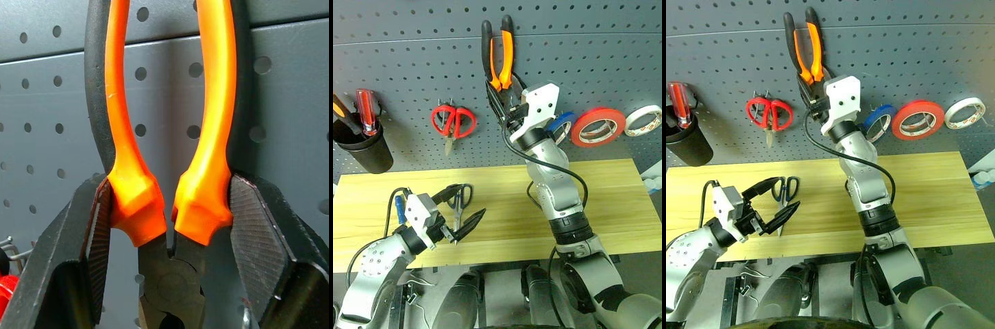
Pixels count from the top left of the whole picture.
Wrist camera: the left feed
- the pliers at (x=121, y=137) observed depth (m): 0.081
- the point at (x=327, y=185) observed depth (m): 0.101
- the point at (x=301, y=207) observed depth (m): 0.104
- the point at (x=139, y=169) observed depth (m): 0.083
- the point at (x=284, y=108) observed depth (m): 0.100
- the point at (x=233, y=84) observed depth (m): 0.084
